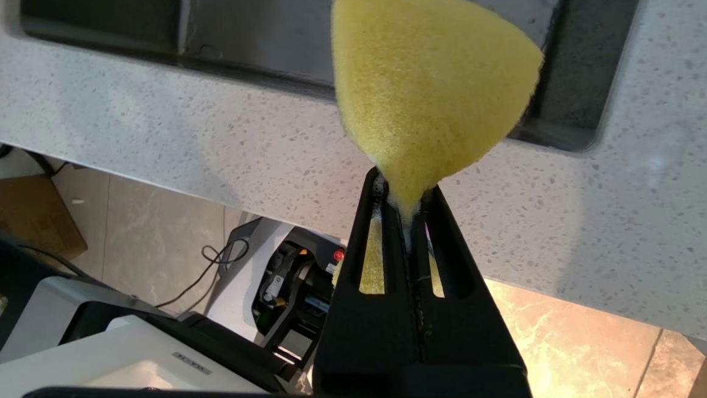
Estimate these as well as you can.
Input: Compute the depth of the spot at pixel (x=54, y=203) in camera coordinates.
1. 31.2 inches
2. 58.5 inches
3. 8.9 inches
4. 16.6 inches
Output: 2
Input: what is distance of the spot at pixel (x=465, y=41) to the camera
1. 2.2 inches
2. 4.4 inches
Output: 2
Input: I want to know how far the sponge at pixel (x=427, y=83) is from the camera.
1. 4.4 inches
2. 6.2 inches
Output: 1
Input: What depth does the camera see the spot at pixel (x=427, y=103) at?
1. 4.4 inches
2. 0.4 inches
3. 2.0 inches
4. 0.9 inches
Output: 1
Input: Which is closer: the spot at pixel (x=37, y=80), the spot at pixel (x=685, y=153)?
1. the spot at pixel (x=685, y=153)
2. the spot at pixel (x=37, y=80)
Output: 1
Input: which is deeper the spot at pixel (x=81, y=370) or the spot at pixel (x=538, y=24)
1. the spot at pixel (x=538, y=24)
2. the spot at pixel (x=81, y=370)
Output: 1
